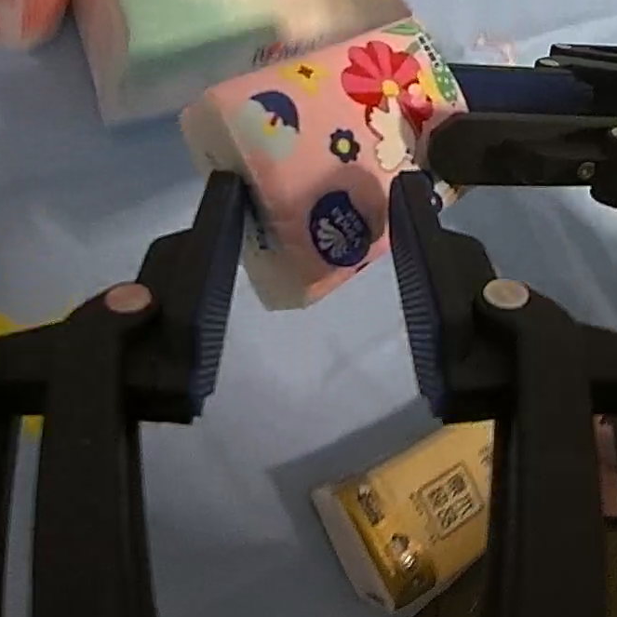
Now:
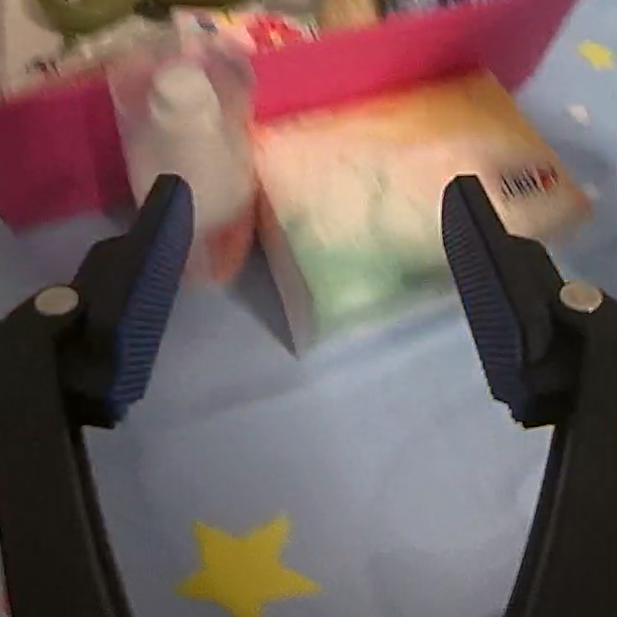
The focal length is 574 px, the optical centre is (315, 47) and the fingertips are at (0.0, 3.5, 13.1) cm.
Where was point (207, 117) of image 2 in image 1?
out of view
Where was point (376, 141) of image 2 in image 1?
out of view
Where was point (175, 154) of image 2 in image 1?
out of view
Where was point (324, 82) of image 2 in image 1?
out of view
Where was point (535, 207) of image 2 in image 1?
out of view
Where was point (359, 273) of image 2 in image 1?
[178, 13]
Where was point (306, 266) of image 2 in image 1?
out of view
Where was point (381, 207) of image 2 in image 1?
out of view
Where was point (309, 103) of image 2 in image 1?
out of view
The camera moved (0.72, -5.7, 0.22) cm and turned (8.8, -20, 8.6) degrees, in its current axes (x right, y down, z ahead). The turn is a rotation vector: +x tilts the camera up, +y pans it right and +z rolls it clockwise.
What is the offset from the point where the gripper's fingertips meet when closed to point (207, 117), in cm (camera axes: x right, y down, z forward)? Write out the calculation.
Match in image 1: out of view, so can't triangulate
Depth by eye ≈ 16.0 cm
Right of the camera = (x - centre x) · depth / focal length = (207 - 315) · 16.0 / 574 = -3.0 cm
Down from the camera = (y - centre y) · depth / focal length = (117 - 47) · 16.0 / 574 = 2.0 cm
From the fingertips = (right, down, depth) - fingertips = (-3.0, 2.0, 16.0) - (0.0, 3.5, 13.1) = (-3.0, -1.5, 2.9) cm
Would the fingertips close on that exact spot? no
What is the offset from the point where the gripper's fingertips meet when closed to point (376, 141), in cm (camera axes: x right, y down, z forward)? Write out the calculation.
Match in image 1: out of view, so can't triangulate
Depth by eye ≈ 22.2 cm
Right of the camera = (x - centre x) · depth / focal length = (376 - 315) · 22.2 / 574 = 2.4 cm
Down from the camera = (y - centre y) · depth / focal length = (141 - 47) · 22.2 / 574 = 3.6 cm
From the fingertips = (right, down, depth) - fingertips = (2.4, 3.6, 22.2) - (0.0, 3.5, 13.1) = (2.4, 0.1, 9.1) cm
Would the fingertips close on that exact spot? no
